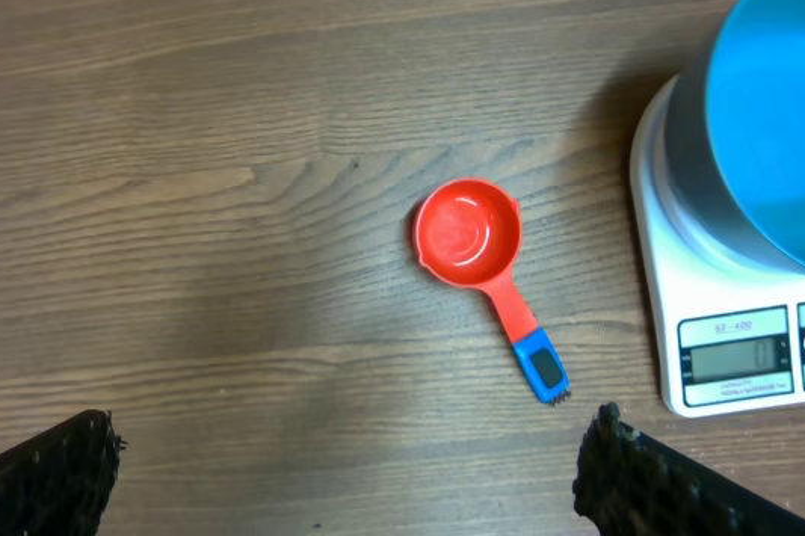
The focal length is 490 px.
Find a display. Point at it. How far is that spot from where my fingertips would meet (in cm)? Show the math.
Where the fingertips would meet: at (350, 438), depth: about 9.5 cm
Display: at (734, 360), depth: about 29.6 cm
Forward = object depth - fingertip depth = 29.6 - 9.5 = 20.1 cm
Right of the fingertips: about 23.2 cm
Down from the fingertips: about 2.4 cm
Straight-line distance = sqrt(forward^2 + right^2 + down^2) = sqrt(20.1^2 + 23.2^2 + 2.4^2) = 30.8 cm
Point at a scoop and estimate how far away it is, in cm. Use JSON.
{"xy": [468, 218], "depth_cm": 31.3}
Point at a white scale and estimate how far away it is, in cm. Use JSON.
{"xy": [743, 314], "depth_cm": 29.4}
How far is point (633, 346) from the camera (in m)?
0.32
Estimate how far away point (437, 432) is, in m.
0.31
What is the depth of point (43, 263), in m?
0.32
